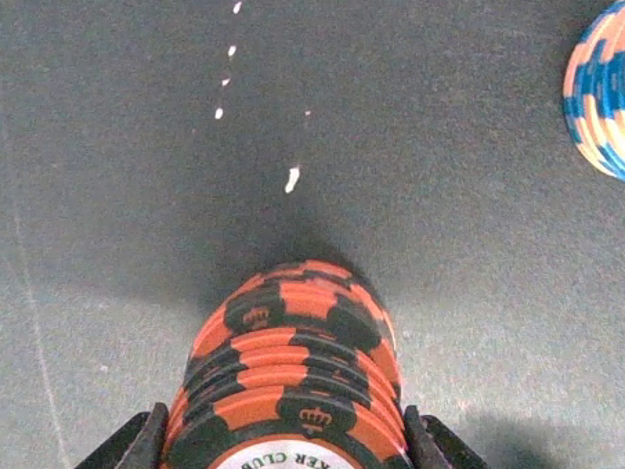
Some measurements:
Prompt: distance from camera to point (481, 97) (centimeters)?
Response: Looks like 11.6cm.

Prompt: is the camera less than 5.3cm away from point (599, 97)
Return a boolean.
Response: False

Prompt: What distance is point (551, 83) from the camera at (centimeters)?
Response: Close to 11.6cm.

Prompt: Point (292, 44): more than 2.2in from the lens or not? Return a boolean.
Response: True

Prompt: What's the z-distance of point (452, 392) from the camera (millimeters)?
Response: I'd estimate 128mm.

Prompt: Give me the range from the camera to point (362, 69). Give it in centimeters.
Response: Maybe 11.4cm.

